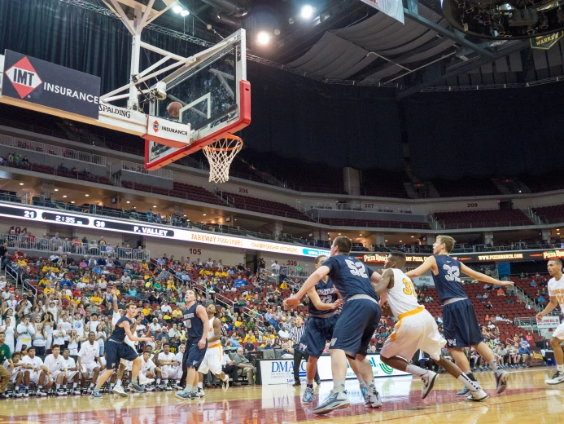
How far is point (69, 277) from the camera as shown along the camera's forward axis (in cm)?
2099

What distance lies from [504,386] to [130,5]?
871 centimetres

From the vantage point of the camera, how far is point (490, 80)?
43.0 metres

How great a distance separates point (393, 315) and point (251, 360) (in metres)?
10.1

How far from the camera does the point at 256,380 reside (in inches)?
591

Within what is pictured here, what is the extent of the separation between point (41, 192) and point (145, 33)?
1080 centimetres

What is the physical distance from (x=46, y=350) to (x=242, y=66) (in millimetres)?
9636

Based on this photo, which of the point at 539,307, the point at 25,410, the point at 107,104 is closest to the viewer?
the point at 25,410

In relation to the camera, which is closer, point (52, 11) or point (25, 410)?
point (25, 410)

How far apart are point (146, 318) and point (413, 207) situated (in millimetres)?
30863

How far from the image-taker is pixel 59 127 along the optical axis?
33306 mm

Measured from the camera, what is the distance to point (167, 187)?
3467 cm

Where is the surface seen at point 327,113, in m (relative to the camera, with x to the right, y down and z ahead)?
(3.32, -7.15, 39.99)

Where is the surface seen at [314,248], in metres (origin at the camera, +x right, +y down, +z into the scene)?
(2.28, 2.54, 38.42)

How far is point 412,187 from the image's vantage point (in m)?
47.3

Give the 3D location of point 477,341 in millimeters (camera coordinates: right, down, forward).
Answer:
(2524, 1667, 7101)

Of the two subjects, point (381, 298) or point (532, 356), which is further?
point (532, 356)

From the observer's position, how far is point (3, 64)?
802 centimetres

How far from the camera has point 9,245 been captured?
956 inches

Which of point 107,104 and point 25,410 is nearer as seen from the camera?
point 25,410

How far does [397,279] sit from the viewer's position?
6.46 m

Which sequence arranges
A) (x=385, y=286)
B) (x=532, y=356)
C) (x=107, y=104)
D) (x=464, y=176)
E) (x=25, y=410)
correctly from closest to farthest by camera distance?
(x=385, y=286) < (x=25, y=410) < (x=107, y=104) < (x=532, y=356) < (x=464, y=176)

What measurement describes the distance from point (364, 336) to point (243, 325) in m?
15.5
